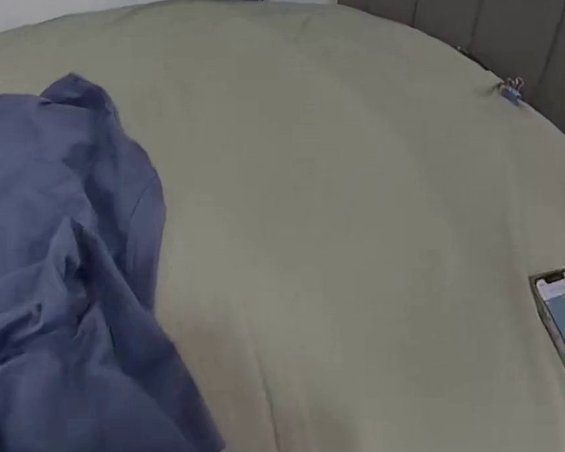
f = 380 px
The camera's distance to pixel (210, 226) comes out to 8.6 inches.
In this image, the depth of pixel (294, 232) is roughly 9.0 inches.
The 3D distance between pixel (307, 374) and pixel (210, 226) comes to 4.0 inches.
Pixel (307, 374) appears at a camera distance of 6.5 inches.
